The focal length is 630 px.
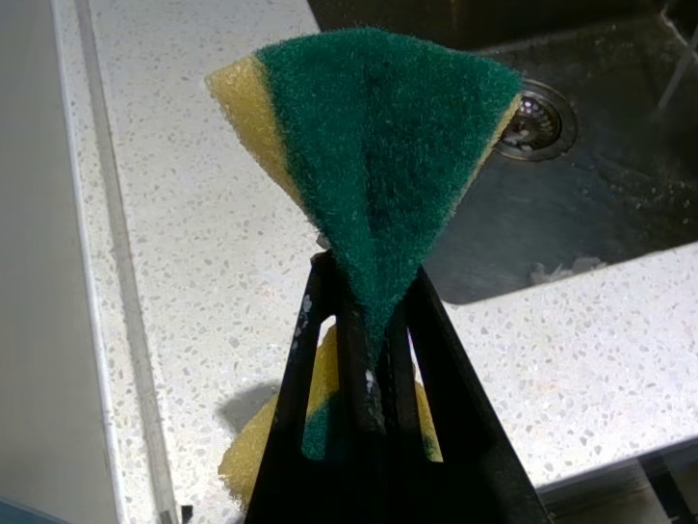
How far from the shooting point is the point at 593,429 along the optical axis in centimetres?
30.7

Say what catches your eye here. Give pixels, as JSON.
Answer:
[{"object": "speckled countertop", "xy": [193, 228]}, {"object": "green-and-yellow scrubbing sponge", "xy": [377, 146]}]

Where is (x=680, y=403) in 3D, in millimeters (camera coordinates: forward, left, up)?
(316, -163, -70)

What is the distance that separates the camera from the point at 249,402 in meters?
0.31

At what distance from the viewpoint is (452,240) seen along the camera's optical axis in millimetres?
629

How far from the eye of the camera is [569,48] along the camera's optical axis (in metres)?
0.78

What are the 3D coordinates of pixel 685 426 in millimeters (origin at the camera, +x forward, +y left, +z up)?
(309, -163, -80)

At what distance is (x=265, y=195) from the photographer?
1.230 feet

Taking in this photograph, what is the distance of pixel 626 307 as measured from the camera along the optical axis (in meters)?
0.34

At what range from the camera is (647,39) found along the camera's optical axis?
79.4cm

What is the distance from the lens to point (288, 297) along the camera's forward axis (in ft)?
1.11
